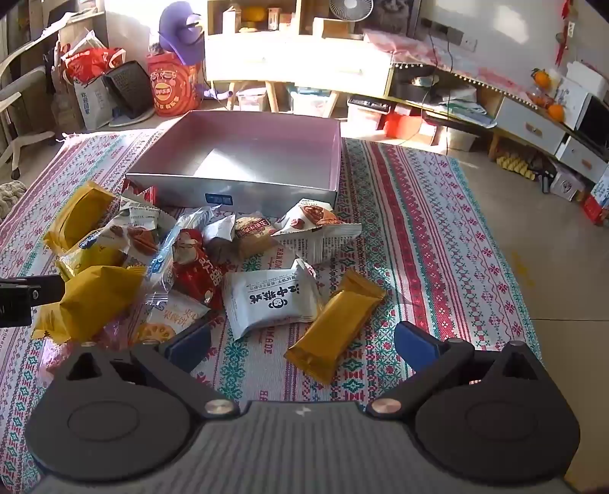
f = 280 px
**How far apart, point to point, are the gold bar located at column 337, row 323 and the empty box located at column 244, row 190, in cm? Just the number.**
16.2

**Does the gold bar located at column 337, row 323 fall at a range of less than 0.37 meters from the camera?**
yep

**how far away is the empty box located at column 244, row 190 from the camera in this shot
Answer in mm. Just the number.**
282

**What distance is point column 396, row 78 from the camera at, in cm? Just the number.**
93.4

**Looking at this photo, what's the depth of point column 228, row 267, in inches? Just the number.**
10.3

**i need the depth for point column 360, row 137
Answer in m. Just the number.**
1.126

